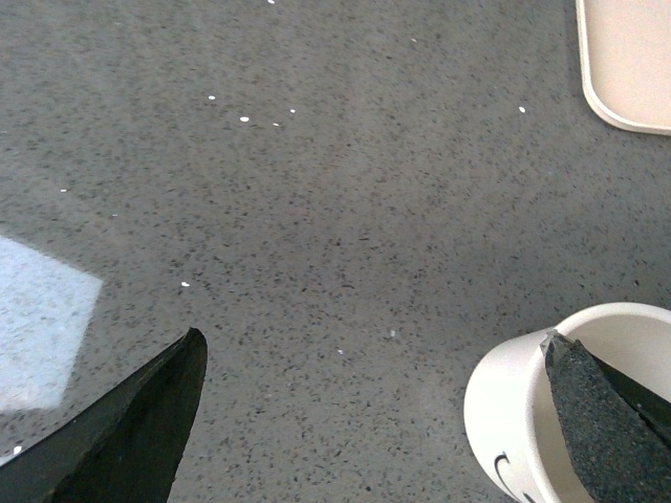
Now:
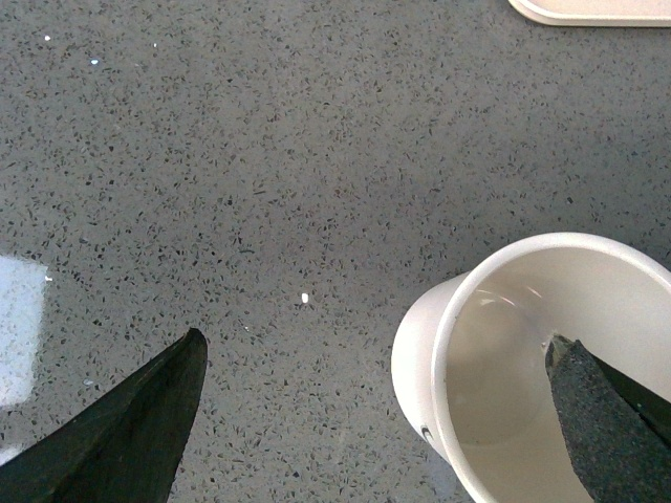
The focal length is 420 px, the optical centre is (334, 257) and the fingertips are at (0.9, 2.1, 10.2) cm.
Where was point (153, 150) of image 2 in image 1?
[281, 193]
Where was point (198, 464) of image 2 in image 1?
[285, 463]
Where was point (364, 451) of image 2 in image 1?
[431, 478]
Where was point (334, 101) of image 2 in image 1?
[433, 172]
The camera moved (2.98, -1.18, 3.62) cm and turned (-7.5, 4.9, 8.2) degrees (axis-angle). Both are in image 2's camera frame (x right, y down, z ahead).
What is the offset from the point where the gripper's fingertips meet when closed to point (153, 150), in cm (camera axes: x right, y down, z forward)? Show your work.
Match in image 1: (281, 193)
Lens distortion: small
Corrected for the turn = (281, 193) rotated by (7.5, -4.9, -8.2) degrees = (229, 145)
Parallax in x = 229 - 153 = 76 px
Pixels from centre = 229 - 334 = -105 px
Depth = (focal length * move right - pixels from centre * move ahead) / parallax = (420 * 2.98 - (-105) * 3.62) / 76 = (1251.6 - (-380.1)) / 76 = 1631.7 / 76 = 21.5 cm
Right of the camera = (x - centre x) * depth / focal length = (153 - 334) * 21.5 / 420 = -9.3 cm
Down from the camera = (y - centre y) * depth / focal length = (150 - 257) * 21.5 / 420 = -5.5 cm
From the fingertips = (right, down, depth) - fingertips = (-9.3, -5.5, 21.5) - (0.9, 2.1, 10.2) = (-10.2, -7.6, 11.3) cm
Would the fingertips close on that exact spot? no
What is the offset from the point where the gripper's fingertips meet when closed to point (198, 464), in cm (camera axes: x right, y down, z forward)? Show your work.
Match in image 1: (285, 463)
Lens distortion: small
Corrected for the turn = (285, 463) rotated by (7.5, -4.9, -8.2) degrees = (277, 407)
Parallax in x = 277 - 198 = 79 px
Pixels from centre = 277 - 334 = -57 px
Depth = (focal length * move right - pixels from centre * move ahead) / parallax = (420 * 2.98 - (-57) * 3.62) / 79 = (1251.6 - (-206.34)) / 79 = 1457.94 / 79 = 18.5 cm
Right of the camera = (x - centre x) * depth / focal length = (198 - 334) * 18.5 / 420 = -6.0 cm
Down from the camera = (y - centre y) * depth / focal length = (464 - 257) * 18.5 / 420 = 9.1 cm
From the fingertips = (right, down, depth) - fingertips = (-6.0, 9.1, 18.5) - (0.9, 2.1, 10.2) = (-6.9, 7.0, 8.3) cm
Would the fingertips close on that exact spot? no
